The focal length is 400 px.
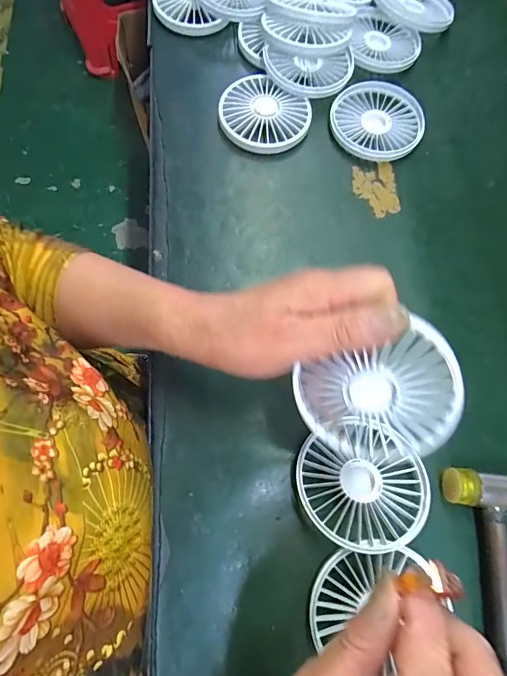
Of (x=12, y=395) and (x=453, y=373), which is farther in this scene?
(x=453, y=373)

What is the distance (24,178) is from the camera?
3.758 feet

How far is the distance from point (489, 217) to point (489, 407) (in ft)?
0.59

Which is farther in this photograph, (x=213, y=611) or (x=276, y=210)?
(x=276, y=210)

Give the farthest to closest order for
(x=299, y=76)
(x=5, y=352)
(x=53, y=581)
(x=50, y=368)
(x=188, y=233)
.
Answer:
(x=299, y=76), (x=188, y=233), (x=50, y=368), (x=5, y=352), (x=53, y=581)

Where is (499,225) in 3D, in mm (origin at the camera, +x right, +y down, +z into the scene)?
(226, -104, 376)

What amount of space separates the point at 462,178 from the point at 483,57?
0.558 feet

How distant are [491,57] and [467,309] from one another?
0.30 m

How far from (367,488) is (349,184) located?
0.876 ft

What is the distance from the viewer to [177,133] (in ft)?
1.26

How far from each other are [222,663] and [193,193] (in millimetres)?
358

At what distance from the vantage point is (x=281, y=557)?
277mm

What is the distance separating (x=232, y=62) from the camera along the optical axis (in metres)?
0.43

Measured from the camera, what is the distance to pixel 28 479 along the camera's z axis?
172 millimetres

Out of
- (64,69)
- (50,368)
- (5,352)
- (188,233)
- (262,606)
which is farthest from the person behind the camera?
(64,69)

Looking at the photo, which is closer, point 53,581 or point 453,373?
point 53,581

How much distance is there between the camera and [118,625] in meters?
0.20

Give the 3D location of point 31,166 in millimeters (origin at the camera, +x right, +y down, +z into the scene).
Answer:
(-647, -498, 1153)

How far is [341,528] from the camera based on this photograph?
268 millimetres

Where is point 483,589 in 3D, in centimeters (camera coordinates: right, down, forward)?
(15.0, 16.3, 26.8)

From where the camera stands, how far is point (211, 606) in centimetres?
26.7

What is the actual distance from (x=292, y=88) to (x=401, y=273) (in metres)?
0.21

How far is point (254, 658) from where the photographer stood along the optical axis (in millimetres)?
258
